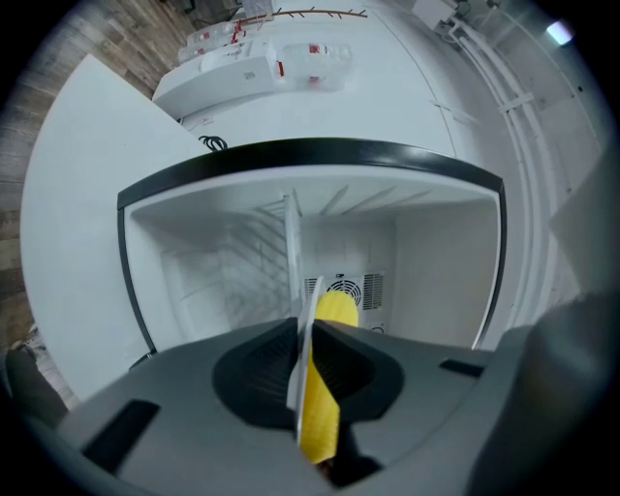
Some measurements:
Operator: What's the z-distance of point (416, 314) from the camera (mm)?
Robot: The camera is 238 mm from point (416, 314).
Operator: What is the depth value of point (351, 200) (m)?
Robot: 0.153 m, roughly.
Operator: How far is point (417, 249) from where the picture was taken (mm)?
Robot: Roughly 239 mm from the viewpoint.
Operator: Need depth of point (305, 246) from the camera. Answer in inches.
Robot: Estimated at 11.9 in.
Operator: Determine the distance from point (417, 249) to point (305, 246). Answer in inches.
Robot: Straight line: 8.6 in.
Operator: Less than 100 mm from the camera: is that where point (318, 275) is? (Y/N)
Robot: N
